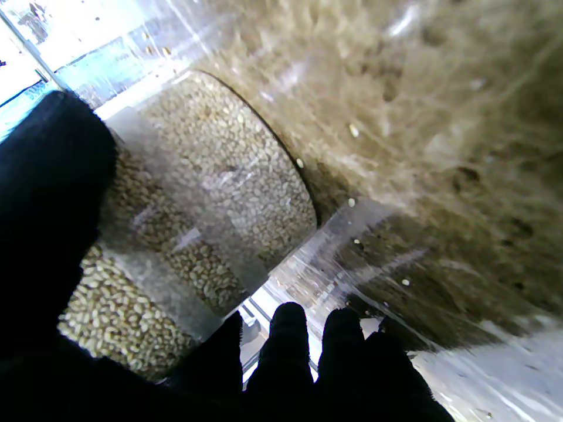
Report the depth value at pixel x=294, y=209. [mm] Digits only.
Answer:
99
Report the depth value at pixel x=457, y=235. [mm] Digits only.
Answer:
66
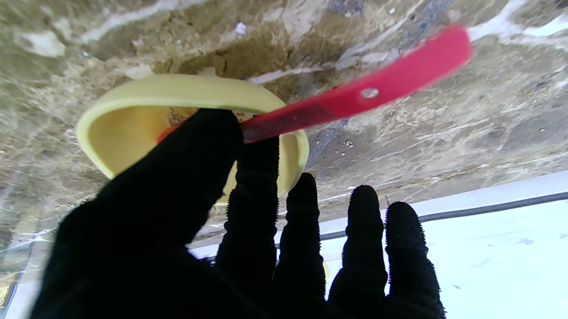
Report the depth value at pixel x=254, y=60. [mm] Digits only.
Answer:
118
Report the depth value at pixel x=236, y=95. [mm] Digits only.
Answer:
94
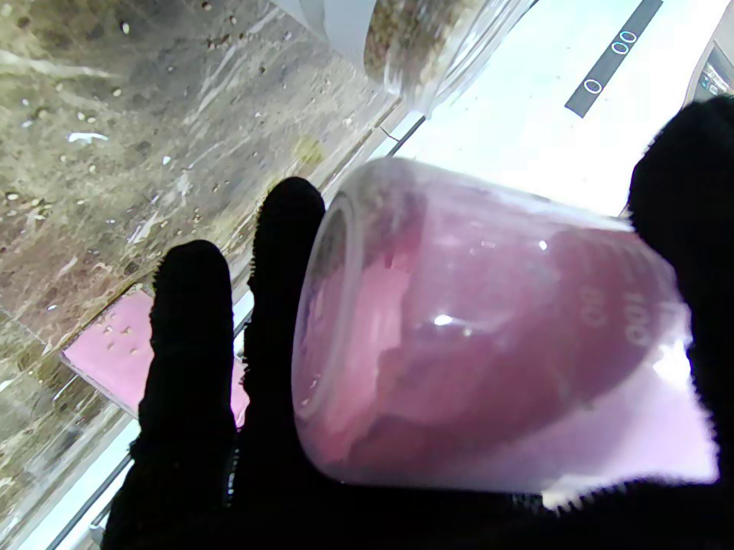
Report the depth value at pixel x=118, y=342. [mm] Digits only.
Answer:
238
Report the depth value at pixel x=44, y=292. [mm] Digits only.
Answer:
185
